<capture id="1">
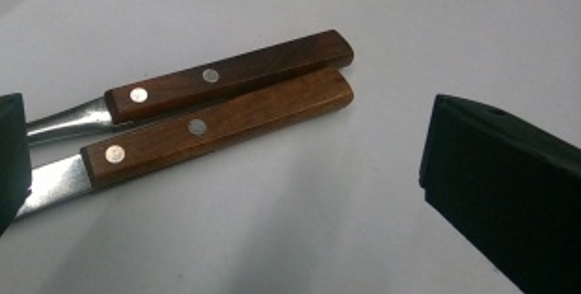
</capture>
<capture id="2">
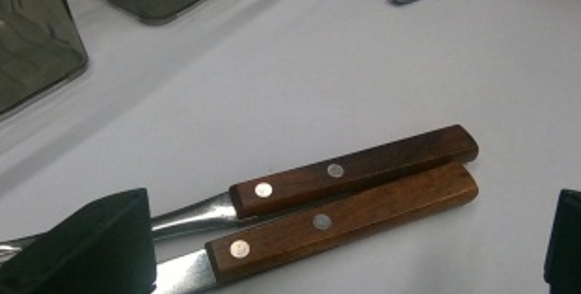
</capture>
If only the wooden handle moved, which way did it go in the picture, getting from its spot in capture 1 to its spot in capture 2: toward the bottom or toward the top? toward the bottom
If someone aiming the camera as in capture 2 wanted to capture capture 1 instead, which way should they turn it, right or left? right
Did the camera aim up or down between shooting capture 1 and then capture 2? up
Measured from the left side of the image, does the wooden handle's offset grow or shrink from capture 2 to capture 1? shrink
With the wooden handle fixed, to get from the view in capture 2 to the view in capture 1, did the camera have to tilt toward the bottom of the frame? yes
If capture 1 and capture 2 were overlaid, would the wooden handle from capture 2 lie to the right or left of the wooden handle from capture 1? right
